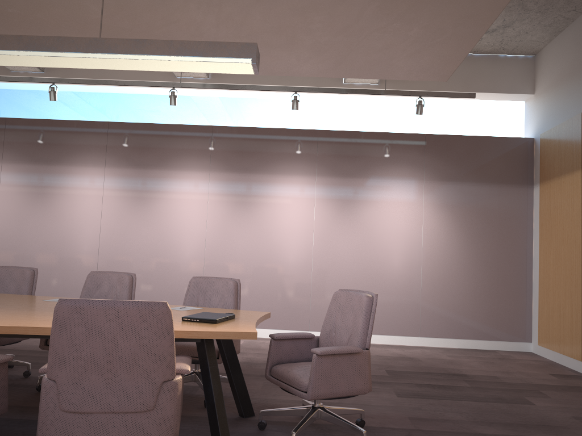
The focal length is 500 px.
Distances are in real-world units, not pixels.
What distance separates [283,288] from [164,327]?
507 centimetres

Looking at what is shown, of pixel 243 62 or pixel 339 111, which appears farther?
pixel 339 111

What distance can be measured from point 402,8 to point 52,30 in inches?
121

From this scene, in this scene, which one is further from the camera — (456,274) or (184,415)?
(456,274)

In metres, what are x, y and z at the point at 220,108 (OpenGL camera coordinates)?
(-1.09, 1.69, -7.78)

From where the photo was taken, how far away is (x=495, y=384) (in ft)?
16.5

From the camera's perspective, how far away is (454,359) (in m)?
6.24

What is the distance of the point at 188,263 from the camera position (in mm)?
7279

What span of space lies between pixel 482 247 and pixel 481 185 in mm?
887

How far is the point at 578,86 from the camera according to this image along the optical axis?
241 inches

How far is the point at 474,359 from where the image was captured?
20.6 feet

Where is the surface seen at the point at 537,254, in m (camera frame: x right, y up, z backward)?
(3.42, -0.51, -6.98)

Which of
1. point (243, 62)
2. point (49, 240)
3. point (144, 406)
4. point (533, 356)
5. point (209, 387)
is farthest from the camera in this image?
point (49, 240)

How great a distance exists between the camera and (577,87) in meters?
6.12

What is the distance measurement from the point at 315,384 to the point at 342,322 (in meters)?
0.62

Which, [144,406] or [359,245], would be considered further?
[359,245]

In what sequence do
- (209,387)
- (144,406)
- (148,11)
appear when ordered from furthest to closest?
(148,11), (209,387), (144,406)

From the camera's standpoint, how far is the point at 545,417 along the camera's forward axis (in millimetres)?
3967

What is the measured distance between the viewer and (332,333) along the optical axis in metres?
3.56

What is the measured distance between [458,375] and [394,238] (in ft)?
7.70

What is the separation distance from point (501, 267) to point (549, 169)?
4.90 ft

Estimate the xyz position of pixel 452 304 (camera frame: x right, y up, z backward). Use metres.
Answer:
(2.27, -1.22, -7.11)

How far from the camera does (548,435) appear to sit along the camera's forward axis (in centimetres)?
354
